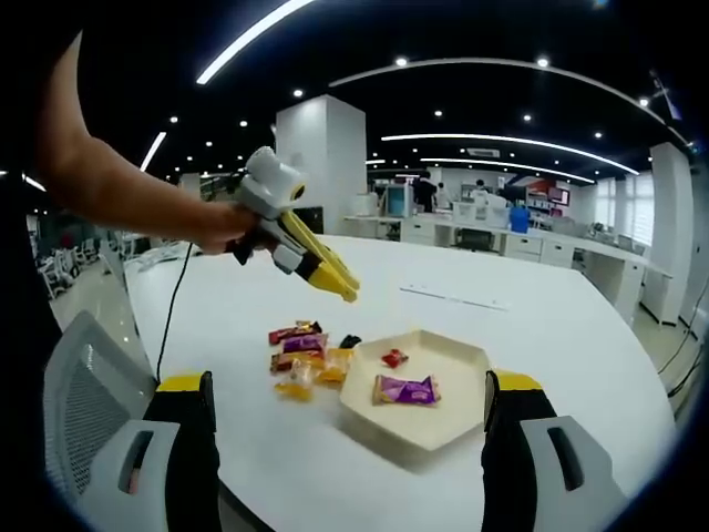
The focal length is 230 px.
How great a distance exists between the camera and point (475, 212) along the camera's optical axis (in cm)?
211.7

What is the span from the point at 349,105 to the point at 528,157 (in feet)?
17.022

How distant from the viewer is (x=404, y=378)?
300 mm

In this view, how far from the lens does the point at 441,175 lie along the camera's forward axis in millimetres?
5456

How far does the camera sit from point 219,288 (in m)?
0.640

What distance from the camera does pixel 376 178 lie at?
222.62 inches

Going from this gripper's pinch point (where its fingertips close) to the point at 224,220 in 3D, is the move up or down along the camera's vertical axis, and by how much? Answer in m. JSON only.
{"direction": "up", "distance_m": 0.119}

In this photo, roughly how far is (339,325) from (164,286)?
67.8cm

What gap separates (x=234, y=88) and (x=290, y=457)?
12.763ft

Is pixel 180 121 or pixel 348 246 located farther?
pixel 180 121

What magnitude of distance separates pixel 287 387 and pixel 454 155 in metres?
6.348

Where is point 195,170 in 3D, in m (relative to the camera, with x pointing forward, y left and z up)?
(4.749, 4.073, 2.672)

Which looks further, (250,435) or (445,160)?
(445,160)

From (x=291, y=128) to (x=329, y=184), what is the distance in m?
1.178

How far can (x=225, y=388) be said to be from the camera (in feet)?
0.889

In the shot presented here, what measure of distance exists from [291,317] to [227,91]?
369.8cm

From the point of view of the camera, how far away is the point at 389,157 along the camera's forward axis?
552.6cm

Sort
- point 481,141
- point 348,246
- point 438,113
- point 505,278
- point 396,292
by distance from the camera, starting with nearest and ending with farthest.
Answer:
1. point 396,292
2. point 505,278
3. point 348,246
4. point 438,113
5. point 481,141

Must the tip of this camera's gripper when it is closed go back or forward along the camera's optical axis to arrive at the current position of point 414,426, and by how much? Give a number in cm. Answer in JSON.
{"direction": "forward", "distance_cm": 8.8}

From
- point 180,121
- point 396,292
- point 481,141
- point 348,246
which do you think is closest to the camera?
point 396,292

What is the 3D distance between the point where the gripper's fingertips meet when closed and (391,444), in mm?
153

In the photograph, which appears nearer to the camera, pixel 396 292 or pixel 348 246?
pixel 396 292

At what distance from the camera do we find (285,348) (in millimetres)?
359

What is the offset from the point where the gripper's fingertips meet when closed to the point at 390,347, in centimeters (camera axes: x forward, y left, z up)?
(22.2, -5.1, -6.3)

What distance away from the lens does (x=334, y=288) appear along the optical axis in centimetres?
28.6

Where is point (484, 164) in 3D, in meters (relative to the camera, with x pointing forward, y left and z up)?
(5.080, -3.614, 2.886)

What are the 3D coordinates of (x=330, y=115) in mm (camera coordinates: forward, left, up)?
(2694, 271, 2139)
